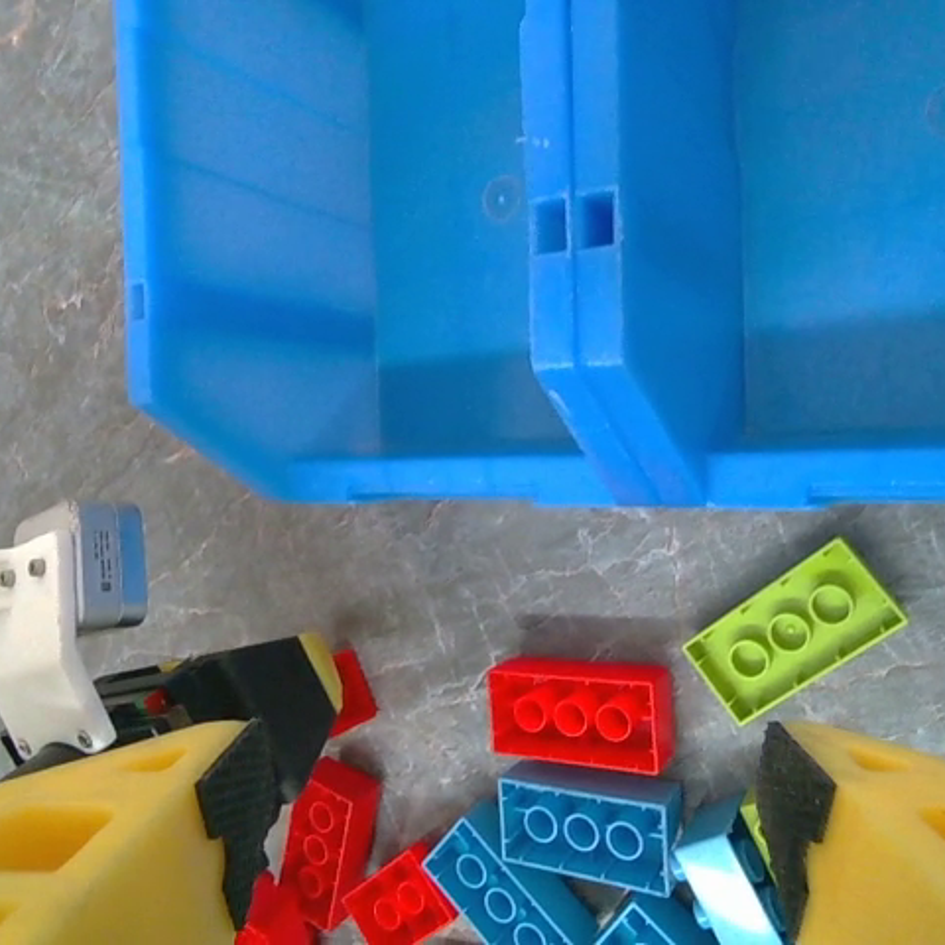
Since the lime green brick seen at <823, 611> won't move, the light blue brick seen at <573, 821> must go to the right in the image to meet it.
In image terms, the vertical direction the light blue brick seen at <573, 821> must move to reach the lime green brick seen at <823, 611> is up.
